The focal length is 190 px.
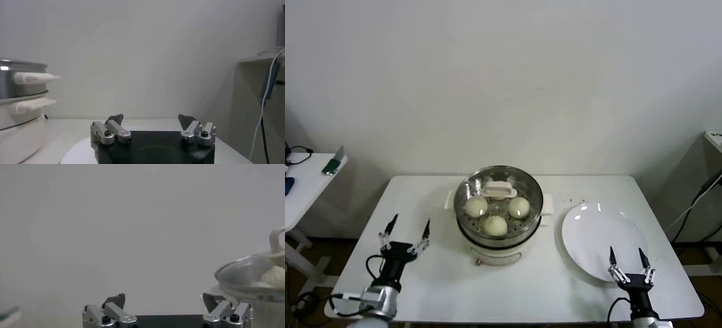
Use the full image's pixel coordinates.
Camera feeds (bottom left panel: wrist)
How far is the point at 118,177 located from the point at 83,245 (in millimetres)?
239

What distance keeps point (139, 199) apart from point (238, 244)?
13.62 inches

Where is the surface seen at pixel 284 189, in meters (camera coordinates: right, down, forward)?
(0.459, -0.182, 0.597)

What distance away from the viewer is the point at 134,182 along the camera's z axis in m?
0.611

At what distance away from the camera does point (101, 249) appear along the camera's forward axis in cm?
62.3

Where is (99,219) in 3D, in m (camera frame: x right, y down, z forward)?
(-0.135, -0.084, 0.622)

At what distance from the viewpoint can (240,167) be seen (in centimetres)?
59.9

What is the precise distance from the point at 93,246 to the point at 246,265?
440 mm

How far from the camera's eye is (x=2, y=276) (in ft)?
2.088

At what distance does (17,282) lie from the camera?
0.635 metres

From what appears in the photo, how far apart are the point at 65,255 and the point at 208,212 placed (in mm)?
476

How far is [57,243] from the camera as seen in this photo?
629mm

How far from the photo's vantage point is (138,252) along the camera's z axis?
61.9cm

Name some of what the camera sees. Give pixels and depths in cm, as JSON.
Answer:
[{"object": "cover", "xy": [246, 268], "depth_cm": 41.0}]

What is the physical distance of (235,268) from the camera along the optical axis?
1.331 feet
